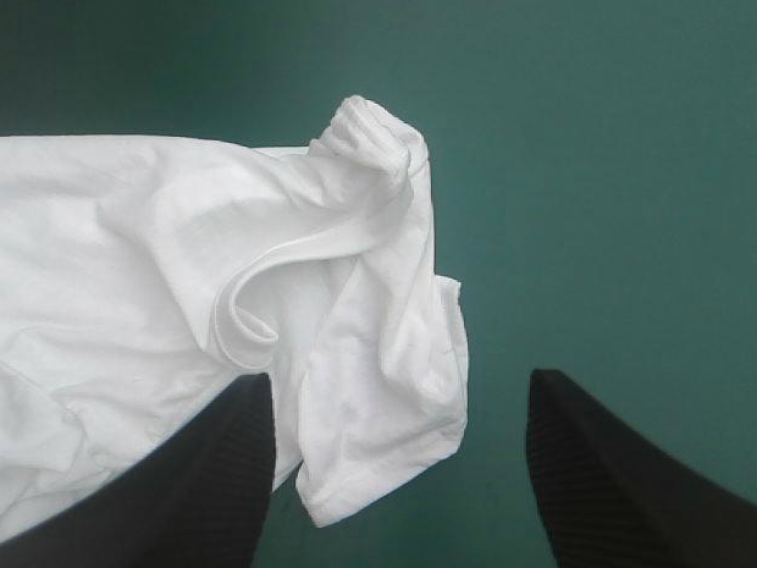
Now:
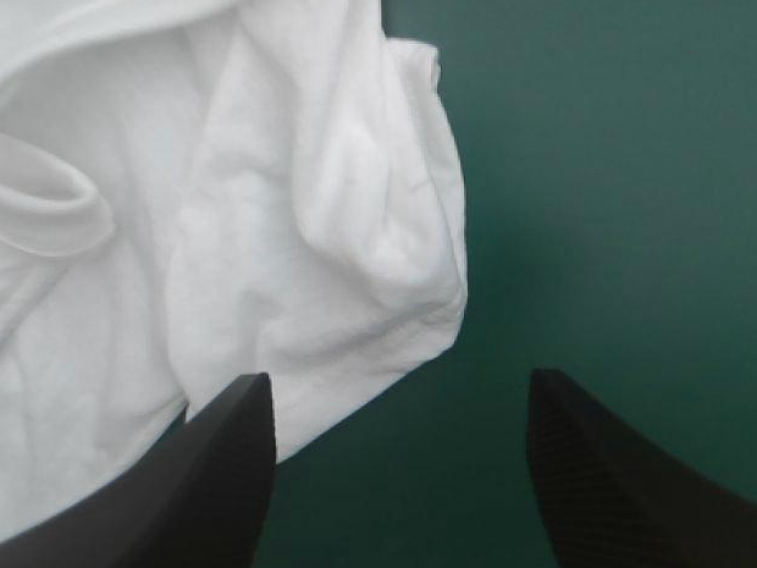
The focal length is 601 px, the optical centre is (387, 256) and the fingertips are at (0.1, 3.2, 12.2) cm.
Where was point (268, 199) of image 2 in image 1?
[360, 352]
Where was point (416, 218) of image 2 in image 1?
[445, 368]
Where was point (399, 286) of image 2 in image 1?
[435, 403]
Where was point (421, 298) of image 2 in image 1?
[445, 413]
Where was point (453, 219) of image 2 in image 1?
[462, 374]
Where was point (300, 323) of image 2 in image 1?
[371, 425]
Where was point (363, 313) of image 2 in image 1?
[411, 419]
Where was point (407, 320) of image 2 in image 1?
[434, 429]
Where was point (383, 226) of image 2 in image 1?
[427, 371]
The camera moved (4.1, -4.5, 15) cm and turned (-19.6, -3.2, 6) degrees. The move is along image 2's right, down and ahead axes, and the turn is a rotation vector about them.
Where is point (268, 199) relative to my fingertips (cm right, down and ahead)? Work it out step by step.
Same point in image 1: (360, 352)
Lens distortion: small
Corrected for the turn = (360, 352) rotated by (19.6, 3.2, -6) degrees = (393, 145)
Shift in x = 393 − 268 = 125 px
Pixels from centre = 393 − 387 = 6 px
Depth = (focal length × move right − pixels from centre × move ahead) ÷ shift = (601 × 4.1 − 6 × 15) ÷ 125 = (2464.1 − 90) ÷ 125 = 2374.1 ÷ 125 = 19.0 cm
Right of the camera = (x − centre x) × depth ÷ focal length = (268 − 387) × 19.0 ÷ 601 = -3.8 cm
Down from the camera = (y − centre y) × depth ÷ focal length = (199 − 256) × 19.0 ÷ 601 = -1.8 cm
From the fingertips = (right, down, depth) − fingertips = (-3.8, -1.8, 19.0) − (0.1, 3.2, 12.2) = (-3.9, -5.0, 6.8) cm
Between the fingers? no
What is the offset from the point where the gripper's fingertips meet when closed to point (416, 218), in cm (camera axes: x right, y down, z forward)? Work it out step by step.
Same point in image 1: (445, 368)
Lens distortion: small
Corrected for the turn = (445, 368) rotated by (19.6, 3.2, -6) degrees = (480, 152)
Shift in y = 152 − 218 = -66 px
Pixels from centre = 152 − 256 = -104 px
Depth = (focal length × move down − pixels from centre × move ahead) ÷ shift = (601 × (-4.5) − (-104) × 15) ÷ (-66) = (-2704.5 − (-1560)) ÷ (-66) = -1144.5 ÷ (-66) = 17.3 cm
Right of the camera = (x − centre x) × depth ÷ focal length = (416 − 387) × 17.3 ÷ 601 = 0.8 cm
Down from the camera = (y − centre y) × depth ÷ focal length = (218 − 256) × 17.3 ÷ 601 = -1.1 cm
From the fingertips = (right, down, depth) − fingertips = (0.8, -1.1, 17.3) − (0.1, 3.2, 12.2) = (0.7, -4.3, 5.1) cm
Between the fingers? no
